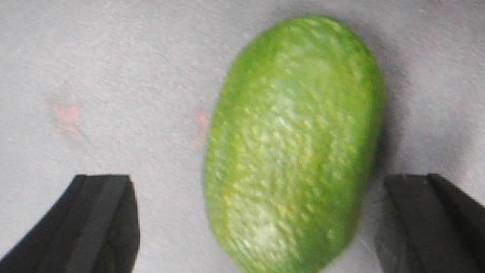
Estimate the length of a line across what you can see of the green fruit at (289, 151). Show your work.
True size ≈ 5.0 cm
Endpoints: (210, 132), (369, 171)
Size in the image = √((369 − 210)² + (171 − 132)²) = 164 px
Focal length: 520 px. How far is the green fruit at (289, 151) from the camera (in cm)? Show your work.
Distance from the camera = focal length × true size / size in the image = 520 × 5.0 / 164 = 15.9 cm
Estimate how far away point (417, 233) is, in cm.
9.5
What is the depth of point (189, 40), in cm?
18.6
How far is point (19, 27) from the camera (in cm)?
19.6
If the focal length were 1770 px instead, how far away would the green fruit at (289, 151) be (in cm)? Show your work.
Distance from the camera = focal length × true size / size in the image = 1770 × 5.0 / 164 = 54.0 cm
